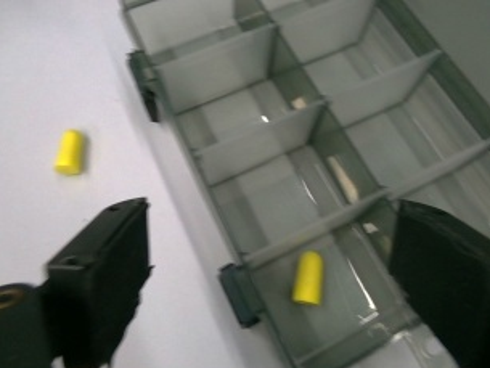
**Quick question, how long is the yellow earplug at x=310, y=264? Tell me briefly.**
Roughly 0.024 m.

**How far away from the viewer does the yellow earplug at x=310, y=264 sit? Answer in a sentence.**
The camera is 0.161 m from the yellow earplug at x=310, y=264.

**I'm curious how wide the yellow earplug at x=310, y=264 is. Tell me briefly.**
0.012 m

